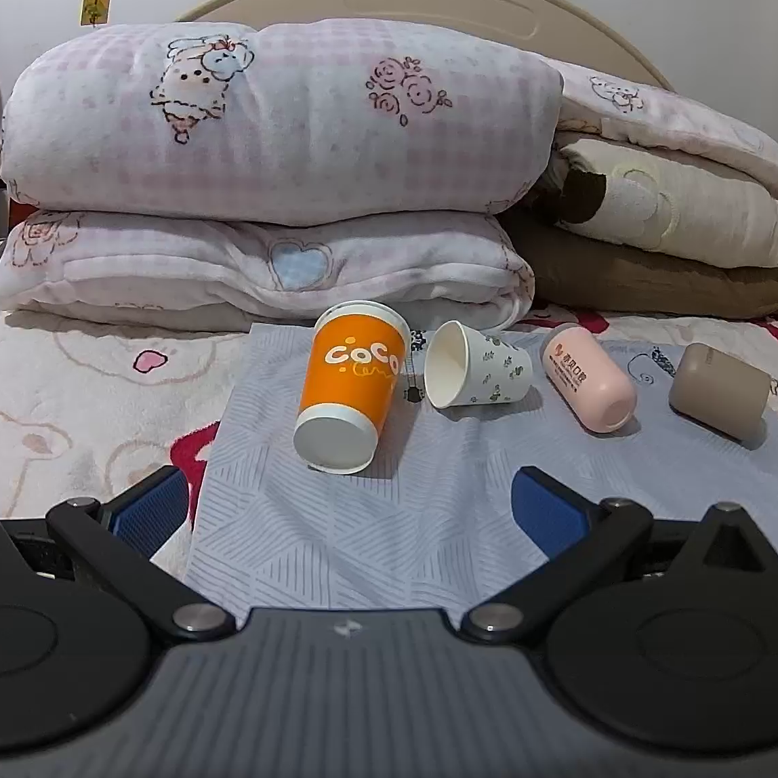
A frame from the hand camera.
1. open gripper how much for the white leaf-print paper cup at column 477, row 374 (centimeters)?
6
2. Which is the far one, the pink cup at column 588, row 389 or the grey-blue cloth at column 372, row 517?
pink cup
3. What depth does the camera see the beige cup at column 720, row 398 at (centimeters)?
40
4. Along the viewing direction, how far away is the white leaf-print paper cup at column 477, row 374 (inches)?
16
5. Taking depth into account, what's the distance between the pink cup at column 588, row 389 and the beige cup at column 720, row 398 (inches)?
6
